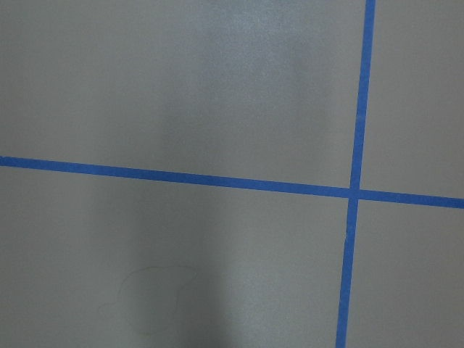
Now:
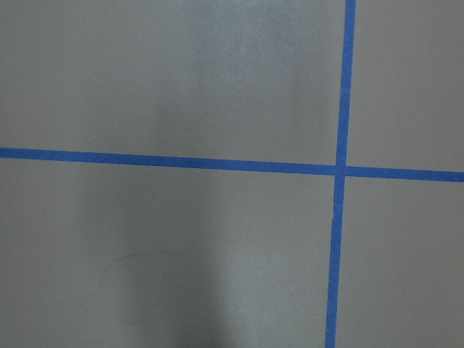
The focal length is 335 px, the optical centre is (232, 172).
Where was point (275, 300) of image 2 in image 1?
[286, 317]
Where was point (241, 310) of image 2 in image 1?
[253, 326]
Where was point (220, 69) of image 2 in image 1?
[242, 93]
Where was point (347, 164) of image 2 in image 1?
[361, 187]
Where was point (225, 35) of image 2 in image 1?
[248, 61]
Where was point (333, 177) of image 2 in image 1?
[346, 199]
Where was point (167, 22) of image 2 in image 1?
[193, 46]
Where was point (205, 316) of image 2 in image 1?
[218, 330]
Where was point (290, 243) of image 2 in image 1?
[303, 262]
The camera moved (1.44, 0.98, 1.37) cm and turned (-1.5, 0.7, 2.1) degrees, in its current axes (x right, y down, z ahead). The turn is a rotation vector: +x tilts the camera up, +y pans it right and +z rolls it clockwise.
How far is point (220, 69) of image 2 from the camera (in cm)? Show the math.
In image 1: (242, 93)
Lens distortion: small
With the camera's turn undone = (242, 93) rotated by (1.5, -0.7, -2.1) degrees = (235, 83)
Parallax in x = 235 - 220 = 15 px
Pixels from centre = 235 - 232 = 3 px
Depth = (focal length * move right - pixels from centre * move ahead) / parallax = (335 * 1.44 - 3 * 1.37) / 15 = (482.4 - 4.11) / 15 = 478.29 / 15 = 31.9 cm
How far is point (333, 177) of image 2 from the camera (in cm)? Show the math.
In image 1: (346, 199)
Lens distortion: small
With the camera's turn undone = (346, 199) rotated by (1.5, -0.7, -2.1) degrees = (342, 186)
Parallax in x = 342 - 333 = 9 px, too small to triangulate
Depth by eye ≈ 33.0 cm
